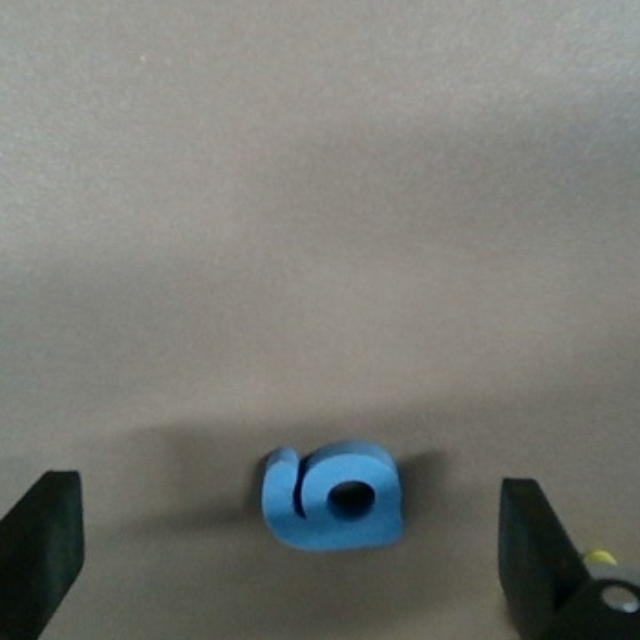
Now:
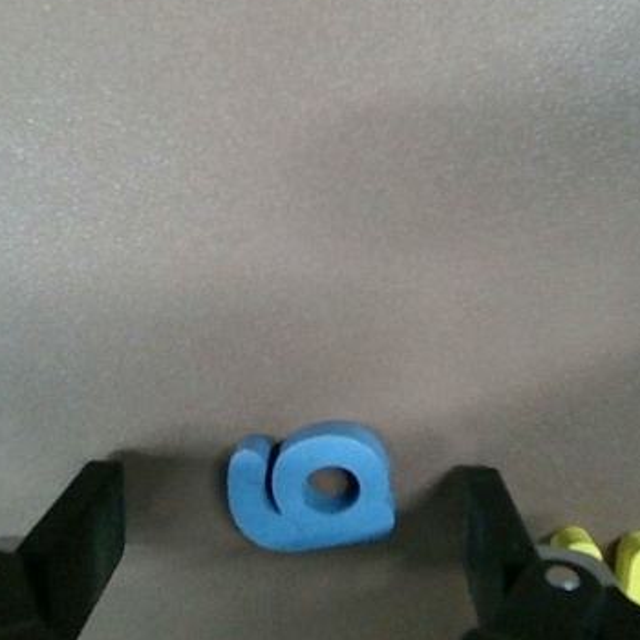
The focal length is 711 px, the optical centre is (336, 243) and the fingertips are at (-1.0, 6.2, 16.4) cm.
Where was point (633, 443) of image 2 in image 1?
[603, 477]
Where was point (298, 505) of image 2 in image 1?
[322, 512]
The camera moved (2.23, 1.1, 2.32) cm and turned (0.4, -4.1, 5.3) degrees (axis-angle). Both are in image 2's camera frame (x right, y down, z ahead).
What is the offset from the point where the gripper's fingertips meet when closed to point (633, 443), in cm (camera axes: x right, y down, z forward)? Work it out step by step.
Match in image 1: (603, 477)
Lens distortion: small
Without the rotation = (603, 477) rotated by (-0.4, 4.1, -5.3) degrees = (685, 461)
Parallax in x = 685 - 633 = 52 px
Pixels from centre = 685 - 336 = 349 px
Depth = (focal length * move right - pixels from centre * move ahead) / parallax = (711 * 2.23 - 349 * 2.32) / 52 = (1585.53 - 809.68) / 52 = 775.85 / 52 = 14.9 cm
Right of the camera = (x - centre x) * depth / focal length = (633 - 336) * 14.9 / 711 = 6.2 cm
Down from the camera = (y - centre y) * depth / focal length = (443 - 243) * 14.9 / 711 = 4.2 cm
Offset = (right, down, depth) - fingertips = (6.2, 4.2, 14.9) - (-1.0, 6.2, 16.4) = (7.2, -2.0, -1.5) cm
Would the fingertips close on that exact spot? no
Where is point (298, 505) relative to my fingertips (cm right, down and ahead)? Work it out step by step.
Match in image 1: (322, 512)
Lens distortion: small
Without the rotation = (322, 512) rotated by (-0.4, 4.1, -5.3) degrees = (398, 516)
Parallax in x = 398 - 298 = 100 px
Pixels from centre = 398 - 336 = 62 px
Depth = (focal length * move right - pixels from centre * move ahead) / parallax = (711 * 2.23 - 62 * 2.32) / 100 = (1585.53 - 143.84) / 100 = 1441.69 / 100 = 14.4 cm
Right of the camera = (x - centre x) * depth / focal length = (298 - 336) * 14.4 / 711 = -0.8 cm
Down from the camera = (y - centre y) * depth / focal length = (505 - 243) * 14.4 / 711 = 5.3 cm
Offset = (right, down, depth) - fingertips = (-0.8, 5.3, 14.4) - (-1.0, 6.2, 16.4) = (0.2, -0.9, -2.0) cm
Would the fingertips close on that exact spot? maybe
